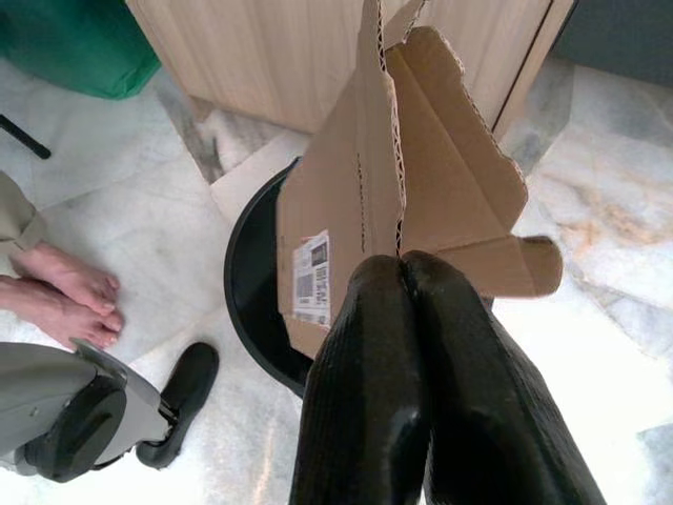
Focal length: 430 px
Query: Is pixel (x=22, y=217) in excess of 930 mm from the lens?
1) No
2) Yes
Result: 1)
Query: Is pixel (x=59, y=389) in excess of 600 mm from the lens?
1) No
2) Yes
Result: 1)
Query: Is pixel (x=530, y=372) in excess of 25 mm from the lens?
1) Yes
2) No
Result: 1)
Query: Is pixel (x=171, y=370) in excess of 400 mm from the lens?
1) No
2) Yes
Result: 2)
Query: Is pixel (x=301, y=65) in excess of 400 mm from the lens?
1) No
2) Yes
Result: 2)
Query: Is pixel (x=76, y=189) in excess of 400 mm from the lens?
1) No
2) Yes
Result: 2)
